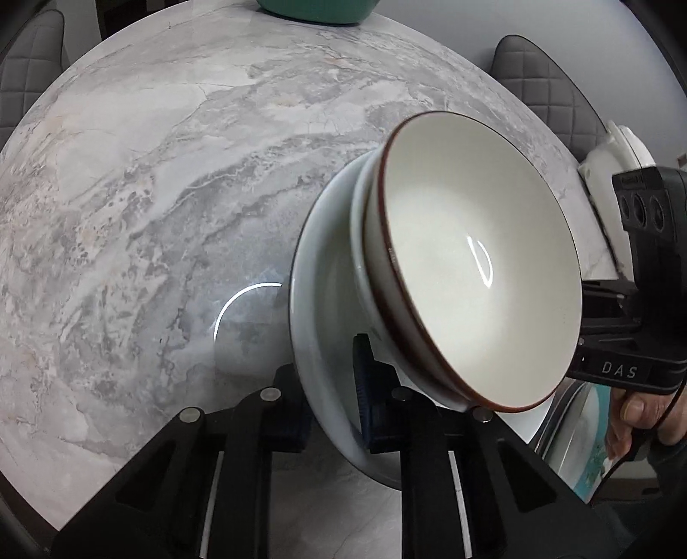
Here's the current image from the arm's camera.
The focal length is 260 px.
the surface at x=221, y=143 range from camera - 16.0 centimeters
depth gap the surface at x=127, y=152 vs the surface at x=278, y=422 - 6.7 centimeters
depth diff the surface at x=238, y=274 - the surface at x=370, y=425 - 7.6 centimeters
the surface at x=372, y=98 distance from viewpoint - 21.9 centimeters
